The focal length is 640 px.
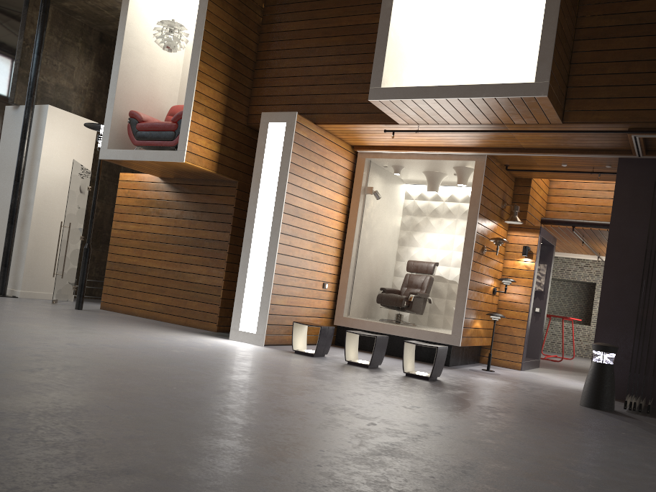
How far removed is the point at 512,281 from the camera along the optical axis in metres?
9.96

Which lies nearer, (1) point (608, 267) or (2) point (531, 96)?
(2) point (531, 96)

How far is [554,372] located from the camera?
1048cm

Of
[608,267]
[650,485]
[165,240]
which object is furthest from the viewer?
[165,240]

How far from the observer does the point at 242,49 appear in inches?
362

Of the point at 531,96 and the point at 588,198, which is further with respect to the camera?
the point at 588,198

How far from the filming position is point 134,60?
9407 millimetres

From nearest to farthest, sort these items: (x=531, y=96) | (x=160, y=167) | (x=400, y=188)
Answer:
(x=531, y=96) < (x=160, y=167) < (x=400, y=188)

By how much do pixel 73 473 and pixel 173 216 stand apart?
7700 mm

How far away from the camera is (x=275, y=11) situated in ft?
30.9

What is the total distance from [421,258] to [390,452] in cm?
763

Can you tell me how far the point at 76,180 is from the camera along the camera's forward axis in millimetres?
10485

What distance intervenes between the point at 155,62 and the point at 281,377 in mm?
6031

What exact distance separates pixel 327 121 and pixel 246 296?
103 inches

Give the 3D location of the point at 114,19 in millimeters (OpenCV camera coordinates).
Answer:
(-3819, -4030, 11642)

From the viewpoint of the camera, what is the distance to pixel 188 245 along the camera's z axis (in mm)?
9679

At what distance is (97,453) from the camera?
2746 millimetres

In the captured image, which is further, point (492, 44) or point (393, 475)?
point (492, 44)

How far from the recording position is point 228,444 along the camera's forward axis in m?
3.18

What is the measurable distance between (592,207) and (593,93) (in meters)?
4.44

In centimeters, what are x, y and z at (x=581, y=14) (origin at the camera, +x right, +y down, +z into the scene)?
(285, -260, 728)

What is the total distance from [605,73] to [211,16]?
4.96 meters

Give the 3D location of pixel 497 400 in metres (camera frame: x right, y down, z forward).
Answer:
(1.67, 1.52, 6.20)
